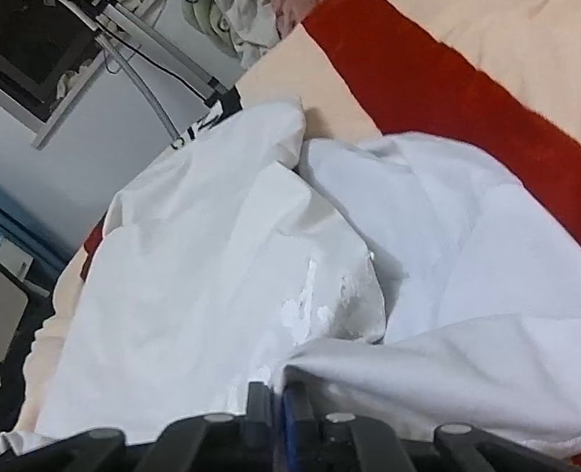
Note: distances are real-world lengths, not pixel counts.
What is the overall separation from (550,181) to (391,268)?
0.308 feet

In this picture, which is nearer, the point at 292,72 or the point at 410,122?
the point at 410,122

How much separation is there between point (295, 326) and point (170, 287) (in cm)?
23.3

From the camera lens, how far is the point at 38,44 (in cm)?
172.5

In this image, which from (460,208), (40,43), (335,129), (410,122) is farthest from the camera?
(40,43)

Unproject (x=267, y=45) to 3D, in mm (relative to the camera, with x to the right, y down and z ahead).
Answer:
(-53, -461, 1219)

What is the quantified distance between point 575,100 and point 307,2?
0.980m

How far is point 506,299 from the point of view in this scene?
19.6 centimetres

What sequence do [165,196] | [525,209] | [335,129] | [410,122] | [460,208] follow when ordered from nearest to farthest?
[525,209], [460,208], [410,122], [335,129], [165,196]

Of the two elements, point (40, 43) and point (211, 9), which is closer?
point (211, 9)

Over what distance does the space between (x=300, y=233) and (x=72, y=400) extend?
0.954 ft

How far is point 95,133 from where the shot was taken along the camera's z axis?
5.978 ft

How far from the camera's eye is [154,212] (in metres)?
0.536

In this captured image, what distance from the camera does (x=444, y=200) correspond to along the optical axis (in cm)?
25.6

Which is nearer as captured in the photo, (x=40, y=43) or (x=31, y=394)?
(x=31, y=394)

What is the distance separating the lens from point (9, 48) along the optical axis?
170.5 centimetres

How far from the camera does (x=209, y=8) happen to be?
1389 millimetres

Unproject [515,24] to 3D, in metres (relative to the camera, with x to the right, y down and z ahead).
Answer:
(0.168, -0.159, 0.346)

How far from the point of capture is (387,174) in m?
0.296

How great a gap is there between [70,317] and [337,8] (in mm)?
512

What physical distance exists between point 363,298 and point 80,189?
6.229 ft

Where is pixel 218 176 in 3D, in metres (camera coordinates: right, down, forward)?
(-0.067, -0.056, 0.493)

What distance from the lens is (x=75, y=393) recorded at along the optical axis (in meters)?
0.429
